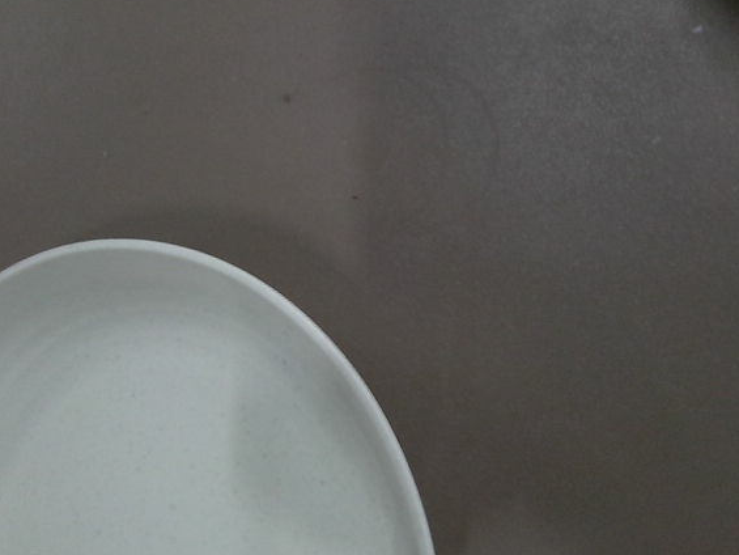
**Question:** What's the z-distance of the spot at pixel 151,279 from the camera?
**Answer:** 19.8 centimeters

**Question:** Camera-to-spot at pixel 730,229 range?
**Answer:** 17.4 centimeters

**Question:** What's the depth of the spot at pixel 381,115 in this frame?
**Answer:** 20.4 centimeters

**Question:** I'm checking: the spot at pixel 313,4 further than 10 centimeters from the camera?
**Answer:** yep

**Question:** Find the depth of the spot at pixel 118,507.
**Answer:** 20.3 centimeters

